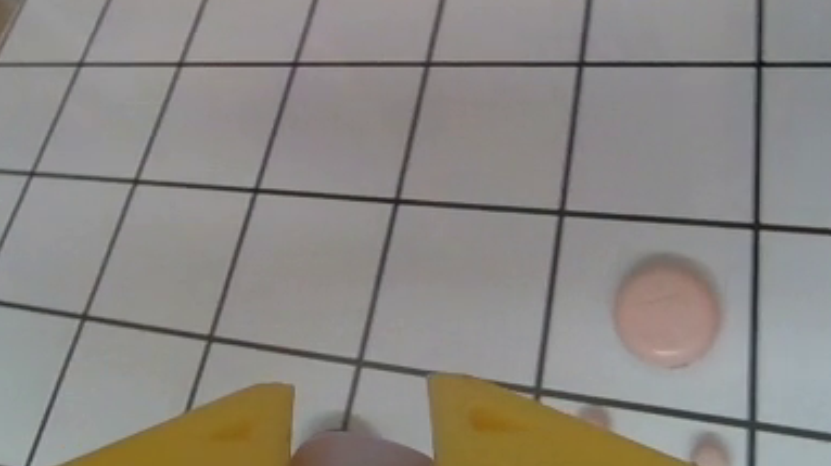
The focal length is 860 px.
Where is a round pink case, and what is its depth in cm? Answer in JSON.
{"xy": [667, 313], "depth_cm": 42.8}
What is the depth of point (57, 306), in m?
0.577
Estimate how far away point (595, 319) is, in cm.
44.5
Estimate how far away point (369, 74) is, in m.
0.584
